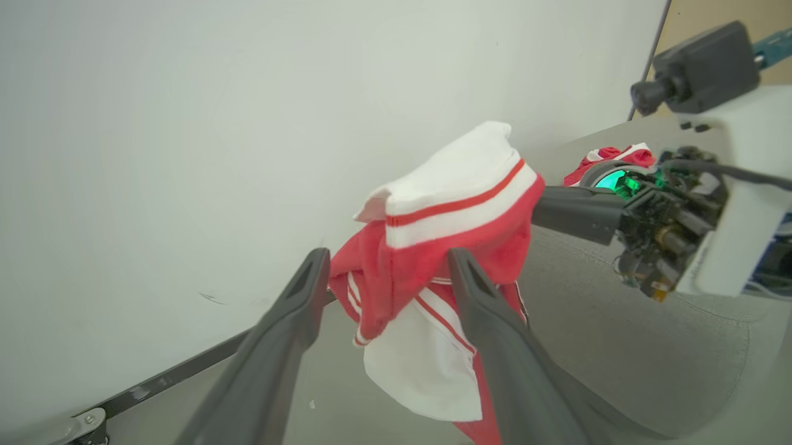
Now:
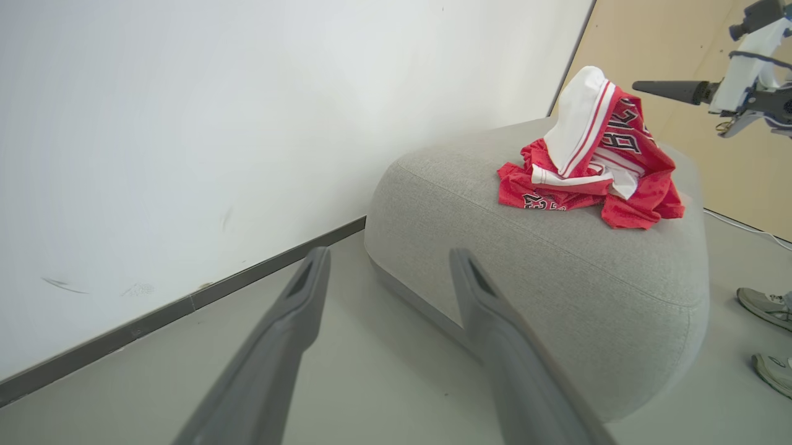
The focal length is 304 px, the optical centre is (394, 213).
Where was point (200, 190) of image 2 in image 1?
[302, 223]
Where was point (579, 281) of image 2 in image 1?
[630, 297]
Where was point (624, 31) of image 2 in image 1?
[708, 17]
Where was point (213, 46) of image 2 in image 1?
[308, 116]
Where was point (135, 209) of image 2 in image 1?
[259, 241]
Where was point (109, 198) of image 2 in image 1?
[242, 234]
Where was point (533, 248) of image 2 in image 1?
[584, 266]
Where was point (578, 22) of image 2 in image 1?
[653, 15]
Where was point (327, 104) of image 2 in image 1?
[396, 144]
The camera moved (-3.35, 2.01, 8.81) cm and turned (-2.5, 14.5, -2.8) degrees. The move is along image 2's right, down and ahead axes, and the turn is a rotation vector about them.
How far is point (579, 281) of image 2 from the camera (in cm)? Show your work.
Same point in image 1: (630, 297)
Lens distortion: too large to triangulate
Depth by eye ≈ 38.8 cm
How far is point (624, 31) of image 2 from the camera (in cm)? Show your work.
Same point in image 1: (708, 17)
Lens distortion: too large to triangulate
Depth by eye ≈ 138.6 cm
